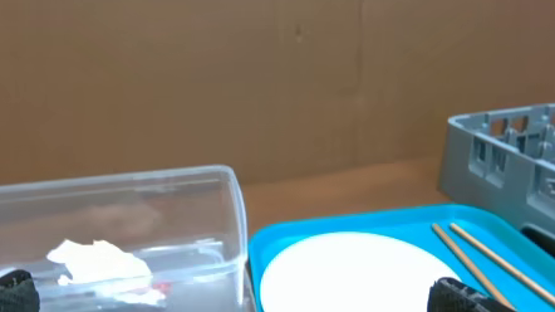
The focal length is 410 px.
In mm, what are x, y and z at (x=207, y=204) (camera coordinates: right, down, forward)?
(-82, 56, 472)

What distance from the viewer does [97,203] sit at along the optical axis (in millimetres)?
450

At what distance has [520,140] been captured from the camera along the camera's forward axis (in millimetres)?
638

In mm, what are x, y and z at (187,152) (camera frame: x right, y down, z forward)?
(-140, -5, 622)

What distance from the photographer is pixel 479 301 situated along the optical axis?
3.30 inches

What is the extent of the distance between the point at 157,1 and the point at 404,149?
0.469 meters

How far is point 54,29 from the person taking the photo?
1.674ft

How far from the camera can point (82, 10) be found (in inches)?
20.14

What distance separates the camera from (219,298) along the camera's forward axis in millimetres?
314

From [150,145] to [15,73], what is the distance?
20.7 cm

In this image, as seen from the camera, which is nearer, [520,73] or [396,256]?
[396,256]

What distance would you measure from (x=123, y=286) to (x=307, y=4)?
462mm

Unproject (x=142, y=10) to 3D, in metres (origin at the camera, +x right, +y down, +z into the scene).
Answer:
(-0.183, -0.196, 0.532)

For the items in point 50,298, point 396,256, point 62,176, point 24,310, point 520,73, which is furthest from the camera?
point 520,73

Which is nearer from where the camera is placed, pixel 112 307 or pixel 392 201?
pixel 112 307

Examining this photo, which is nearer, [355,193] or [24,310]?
[24,310]

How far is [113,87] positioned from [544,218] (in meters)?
0.544

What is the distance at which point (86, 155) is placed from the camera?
22.90 inches

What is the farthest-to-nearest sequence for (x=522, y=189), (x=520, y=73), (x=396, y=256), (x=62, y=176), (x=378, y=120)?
(x=520, y=73), (x=378, y=120), (x=62, y=176), (x=522, y=189), (x=396, y=256)

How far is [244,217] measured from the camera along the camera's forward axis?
0.366 meters

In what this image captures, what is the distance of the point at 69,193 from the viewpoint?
438 millimetres

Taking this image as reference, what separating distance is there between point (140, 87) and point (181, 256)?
0.250 metres

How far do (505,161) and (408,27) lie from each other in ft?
0.854
